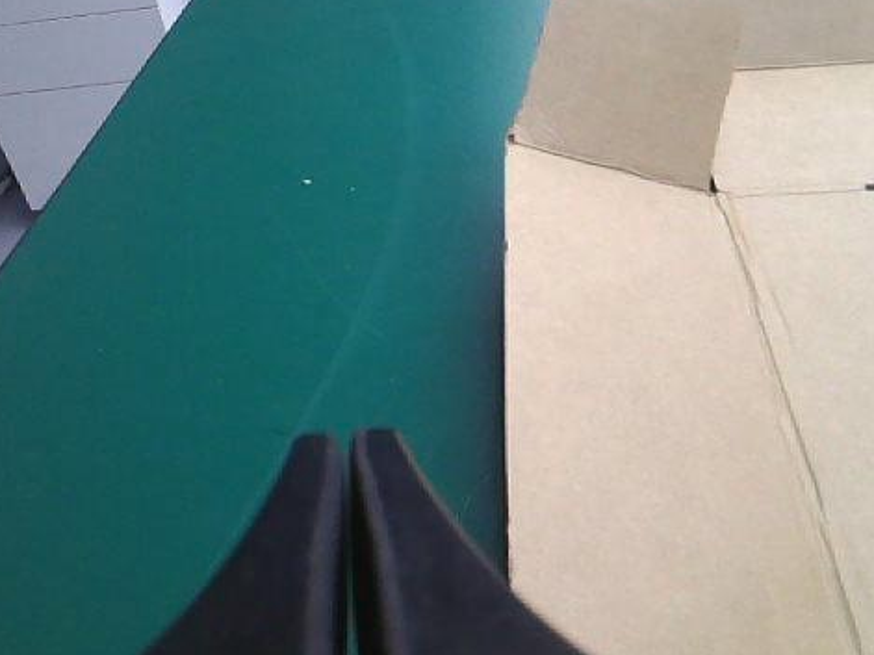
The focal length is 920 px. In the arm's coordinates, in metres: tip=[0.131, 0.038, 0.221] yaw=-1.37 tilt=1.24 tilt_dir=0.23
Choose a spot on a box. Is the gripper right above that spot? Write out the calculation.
Box: at (720, 268)
Going straight down, the gripper lands: below the image
Offset right in the image: about 0.146 m
Offset up in the image: about 0.214 m
Image right, in the arm's axes = (cos(yaw), sin(yaw)) = (cos(-1.37), sin(-1.37)) = (0.199, -0.980)
Image up, in the arm's axes = (-sin(yaw), cos(yaw)) = (0.980, 0.199)
Move = offset right * image right + offset up * image up = 0.146 * (0.199, -0.980) + 0.214 * (0.980, 0.199) = (0.239, -0.100) m
Target = tip + move = (0.131, 0.038) + (0.239, -0.100) = (0.370, -0.062) m
Length of the move = sqrt(0.239^2 + (-0.100)^2) = 0.259 m
Lined up (within 0.02 m)? 0.259 >= 0.02, so no
